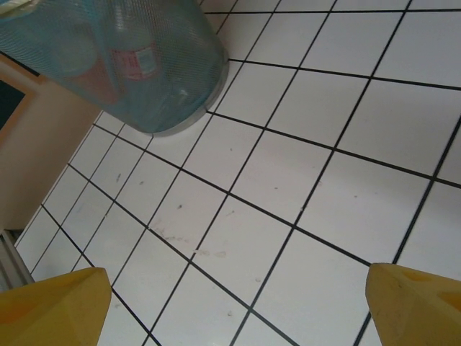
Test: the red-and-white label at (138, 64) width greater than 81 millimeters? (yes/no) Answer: no
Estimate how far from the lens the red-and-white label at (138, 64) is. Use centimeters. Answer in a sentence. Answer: The red-and-white label at (138, 64) appears at a camera distance of 34.3 centimeters.
